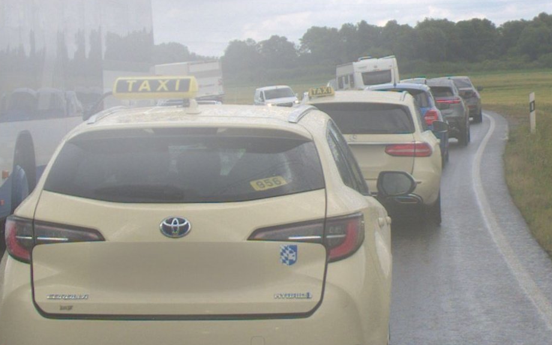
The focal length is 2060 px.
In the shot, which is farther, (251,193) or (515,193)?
(515,193)

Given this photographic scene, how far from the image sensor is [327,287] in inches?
327

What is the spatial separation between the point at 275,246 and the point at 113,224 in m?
0.66

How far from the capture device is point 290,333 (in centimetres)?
821

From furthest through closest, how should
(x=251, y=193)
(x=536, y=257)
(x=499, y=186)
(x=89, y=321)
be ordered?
(x=499, y=186) → (x=536, y=257) → (x=251, y=193) → (x=89, y=321)

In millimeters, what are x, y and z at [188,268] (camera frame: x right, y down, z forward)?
(-353, 384, 8284)

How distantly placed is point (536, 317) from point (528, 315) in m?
0.08

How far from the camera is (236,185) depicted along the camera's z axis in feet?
33.7

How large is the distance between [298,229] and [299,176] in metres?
0.74

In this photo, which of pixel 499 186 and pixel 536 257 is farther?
pixel 499 186

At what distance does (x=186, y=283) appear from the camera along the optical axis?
27.2 ft

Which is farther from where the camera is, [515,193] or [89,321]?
[515,193]

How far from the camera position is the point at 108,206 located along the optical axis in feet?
27.8

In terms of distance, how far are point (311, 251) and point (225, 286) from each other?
1.23 ft

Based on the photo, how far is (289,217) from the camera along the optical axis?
8.37m

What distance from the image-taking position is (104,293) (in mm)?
8318

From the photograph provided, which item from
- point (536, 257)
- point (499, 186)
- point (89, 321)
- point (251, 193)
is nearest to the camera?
point (89, 321)

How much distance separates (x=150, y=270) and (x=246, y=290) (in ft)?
1.34

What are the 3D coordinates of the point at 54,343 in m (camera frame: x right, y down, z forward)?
(-0.89, 0.68, 8.32)

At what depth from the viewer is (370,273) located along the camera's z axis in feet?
27.7

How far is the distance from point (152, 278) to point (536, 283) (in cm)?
797

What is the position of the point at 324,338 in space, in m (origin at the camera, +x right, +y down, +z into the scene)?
(0.19, 0.66, 8.24)

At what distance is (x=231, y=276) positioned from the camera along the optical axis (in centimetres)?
829
